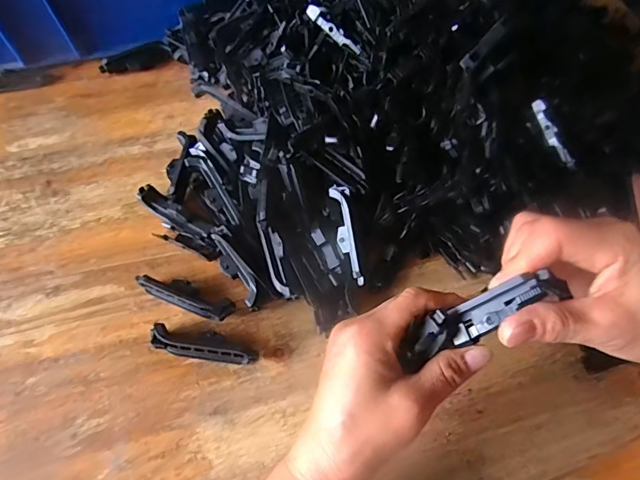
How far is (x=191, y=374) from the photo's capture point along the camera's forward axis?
31.8cm

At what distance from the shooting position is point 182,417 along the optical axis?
306mm

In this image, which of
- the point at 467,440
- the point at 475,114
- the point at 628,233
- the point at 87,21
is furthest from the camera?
the point at 87,21

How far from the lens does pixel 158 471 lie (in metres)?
0.289

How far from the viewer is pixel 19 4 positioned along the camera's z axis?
0.420 meters

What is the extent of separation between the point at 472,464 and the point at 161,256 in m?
0.275

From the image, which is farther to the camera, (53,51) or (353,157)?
(53,51)

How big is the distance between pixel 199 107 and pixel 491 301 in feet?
1.117

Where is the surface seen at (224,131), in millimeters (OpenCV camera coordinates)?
(-80, -93, 391)

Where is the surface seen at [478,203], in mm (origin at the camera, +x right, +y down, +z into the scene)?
(125, -28, 338)

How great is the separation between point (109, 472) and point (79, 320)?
0.109m

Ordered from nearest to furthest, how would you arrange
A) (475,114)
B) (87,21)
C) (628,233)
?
(628,233), (475,114), (87,21)

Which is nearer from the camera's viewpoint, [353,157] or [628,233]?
[628,233]

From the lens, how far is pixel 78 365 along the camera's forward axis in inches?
12.78

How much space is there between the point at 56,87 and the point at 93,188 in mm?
136

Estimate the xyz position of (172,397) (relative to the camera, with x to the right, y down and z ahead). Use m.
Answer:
(-0.099, 0.107, 0.312)

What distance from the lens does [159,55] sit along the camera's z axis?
1.543ft

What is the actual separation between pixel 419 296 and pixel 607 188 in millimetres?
232

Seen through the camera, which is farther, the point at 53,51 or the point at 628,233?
the point at 53,51

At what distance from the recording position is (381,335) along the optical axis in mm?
222

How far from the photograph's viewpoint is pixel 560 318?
20.5 centimetres

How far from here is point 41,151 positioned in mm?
423

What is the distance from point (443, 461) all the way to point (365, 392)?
0.112 metres
